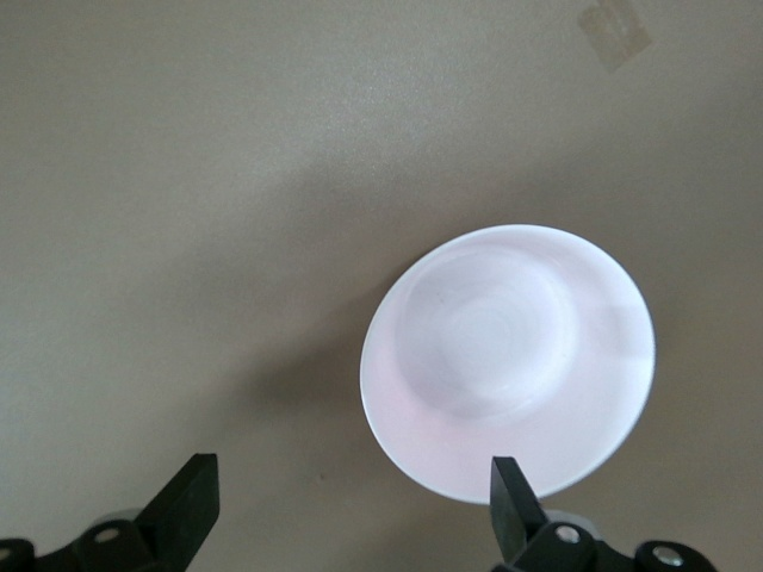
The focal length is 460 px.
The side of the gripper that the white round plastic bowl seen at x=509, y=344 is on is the right.
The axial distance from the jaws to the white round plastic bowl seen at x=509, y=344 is 6.0 centimeters.
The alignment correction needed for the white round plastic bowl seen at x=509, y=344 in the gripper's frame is 7.0 centimeters right and 3.1 centimeters up.
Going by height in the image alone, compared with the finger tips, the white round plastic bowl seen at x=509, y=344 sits higher.
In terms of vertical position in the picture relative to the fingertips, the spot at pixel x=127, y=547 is further down.
